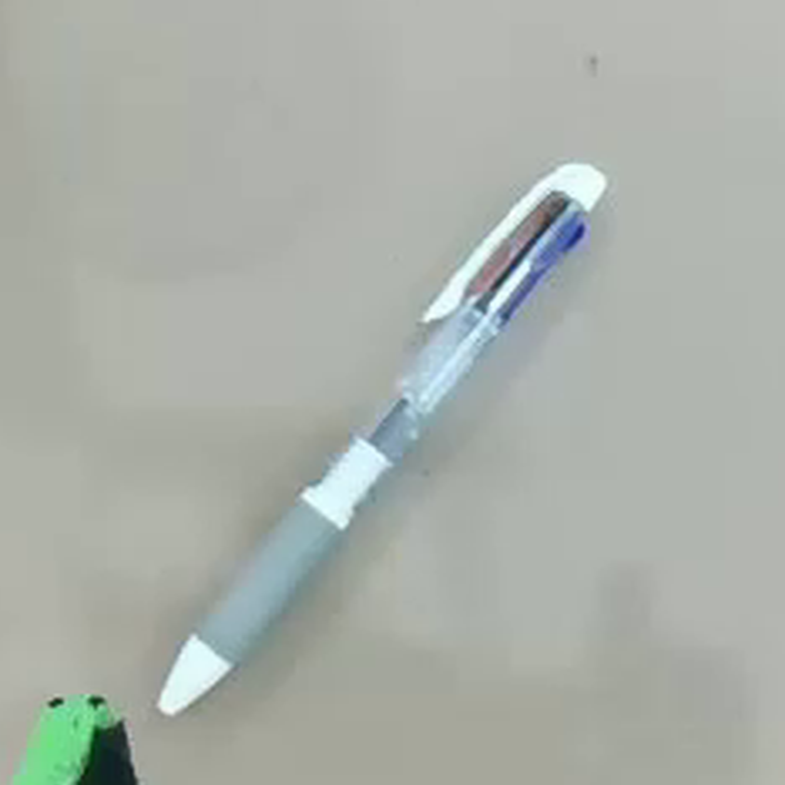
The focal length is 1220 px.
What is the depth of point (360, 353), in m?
0.248
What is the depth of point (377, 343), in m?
0.249
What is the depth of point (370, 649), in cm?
24.3
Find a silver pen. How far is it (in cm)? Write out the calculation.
Position in the image: (548, 216)
Edge pixels: (159, 710), (588, 164)
Size in pixels = √((588 − 159)² + (710 − 164)²) = 694 px
Physical size ≈ 14.5 cm
Distance = focal length × physical size ÷ size in pixels = 1220 × 14.5 ÷ 694 = 25.5 cm
